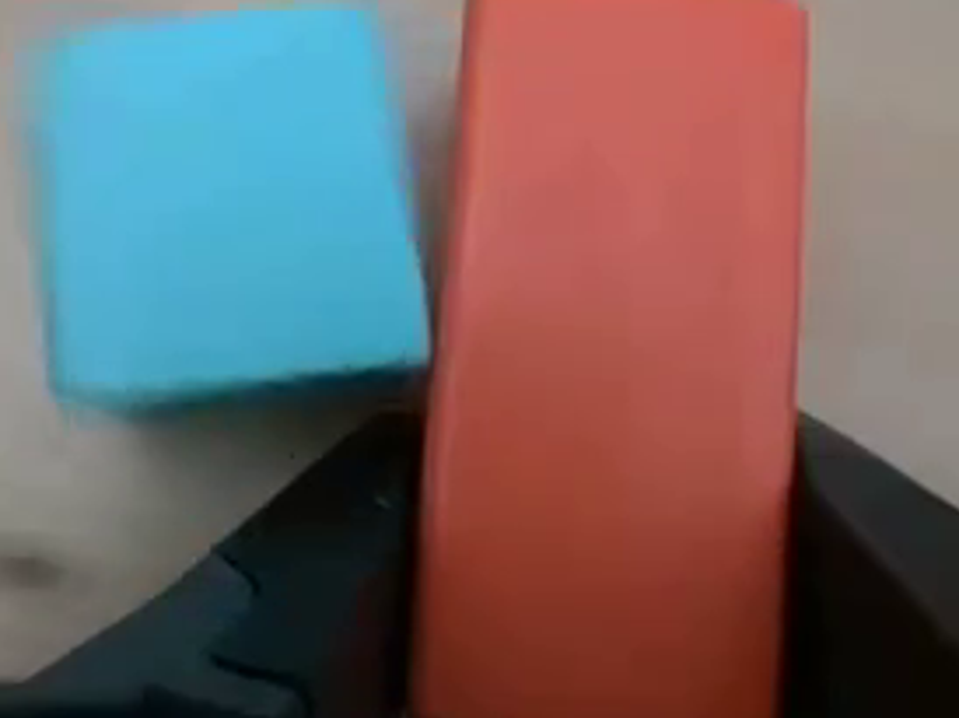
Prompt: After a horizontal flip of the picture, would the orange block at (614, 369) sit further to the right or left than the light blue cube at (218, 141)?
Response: left

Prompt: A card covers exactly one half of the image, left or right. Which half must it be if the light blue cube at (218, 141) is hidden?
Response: left

